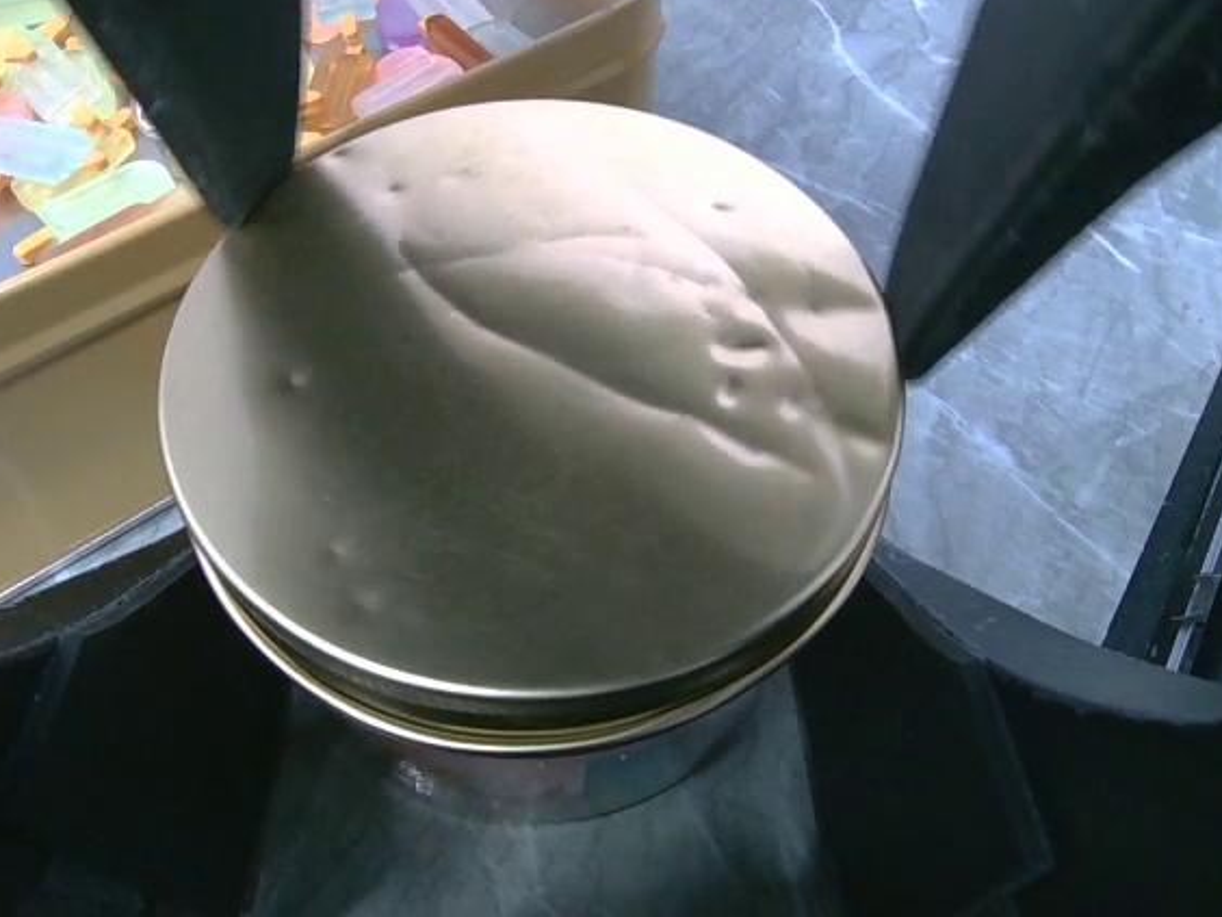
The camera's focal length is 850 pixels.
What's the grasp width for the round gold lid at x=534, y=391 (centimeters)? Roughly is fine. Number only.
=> 8
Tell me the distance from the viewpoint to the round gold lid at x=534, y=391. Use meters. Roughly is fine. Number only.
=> 0.09
